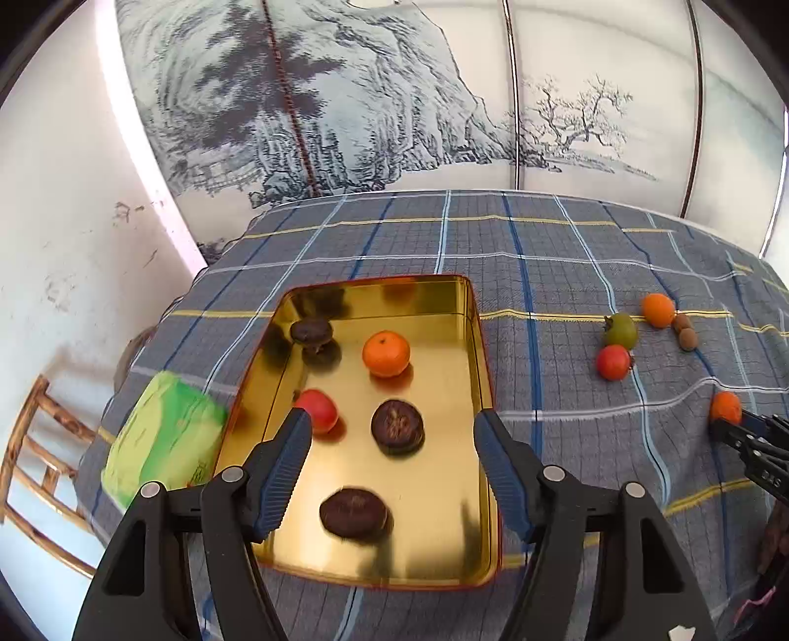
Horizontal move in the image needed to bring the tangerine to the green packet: left.
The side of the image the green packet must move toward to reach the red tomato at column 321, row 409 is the right.
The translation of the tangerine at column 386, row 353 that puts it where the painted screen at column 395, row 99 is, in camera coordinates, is 0.011 m to the right, 0.516 m up and 0.264 m forward.
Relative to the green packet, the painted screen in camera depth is farther.
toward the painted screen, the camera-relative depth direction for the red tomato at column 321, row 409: farther
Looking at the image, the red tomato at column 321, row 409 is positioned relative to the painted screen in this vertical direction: down.
